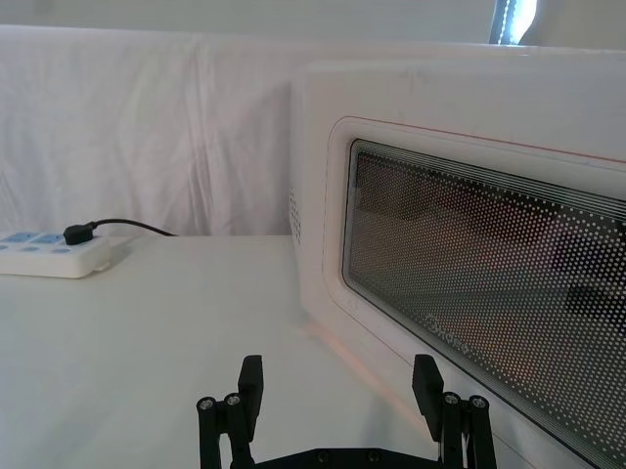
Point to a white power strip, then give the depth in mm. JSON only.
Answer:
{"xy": [49, 254], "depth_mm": 469}

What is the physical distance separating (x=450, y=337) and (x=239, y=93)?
0.51 meters

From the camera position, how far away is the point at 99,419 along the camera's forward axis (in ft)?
0.91

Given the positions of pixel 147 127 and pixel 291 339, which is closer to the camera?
pixel 291 339

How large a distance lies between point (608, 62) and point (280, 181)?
0.55 meters

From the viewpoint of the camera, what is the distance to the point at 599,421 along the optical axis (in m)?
0.18

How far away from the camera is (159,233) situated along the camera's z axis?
0.64 m

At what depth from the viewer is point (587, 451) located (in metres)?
0.18

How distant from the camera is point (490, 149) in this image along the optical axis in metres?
0.19

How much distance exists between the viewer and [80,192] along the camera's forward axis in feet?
2.09

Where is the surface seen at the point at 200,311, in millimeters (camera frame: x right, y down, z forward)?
(-125, 83, 417)

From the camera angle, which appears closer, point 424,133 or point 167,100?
point 424,133

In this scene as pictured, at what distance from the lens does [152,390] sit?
0.31 meters

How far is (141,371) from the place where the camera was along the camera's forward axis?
1.072 ft

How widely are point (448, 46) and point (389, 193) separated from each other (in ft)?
1.58

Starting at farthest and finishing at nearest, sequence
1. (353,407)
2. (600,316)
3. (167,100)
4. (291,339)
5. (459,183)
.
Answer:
(167,100) > (291,339) > (353,407) > (459,183) > (600,316)

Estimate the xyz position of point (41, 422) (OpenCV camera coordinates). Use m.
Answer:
(-0.197, 0.135, 0.275)

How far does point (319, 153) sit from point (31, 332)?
0.33 m
